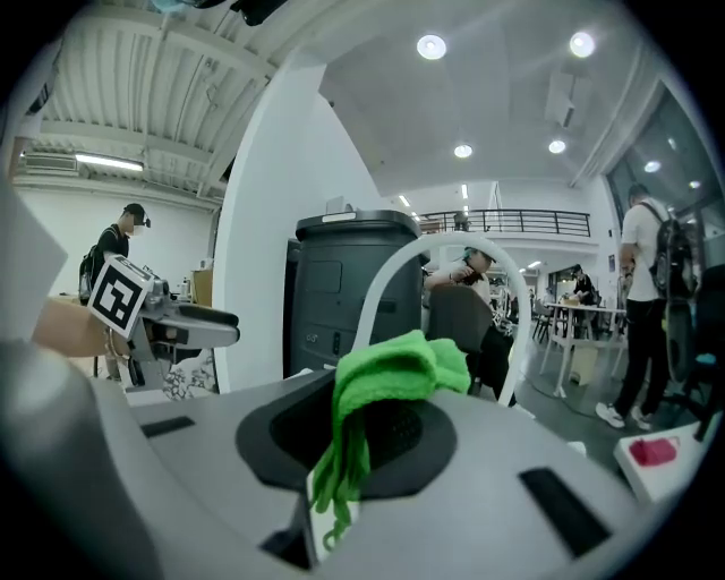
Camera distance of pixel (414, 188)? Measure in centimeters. about 525.4 centimeters
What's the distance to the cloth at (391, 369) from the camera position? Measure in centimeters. about 7.5 centimeters
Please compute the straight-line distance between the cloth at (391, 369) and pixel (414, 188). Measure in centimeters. about 658.0 centimeters
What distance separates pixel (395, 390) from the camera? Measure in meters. about 0.069 meters
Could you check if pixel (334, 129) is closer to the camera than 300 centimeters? yes
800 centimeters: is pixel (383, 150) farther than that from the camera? no
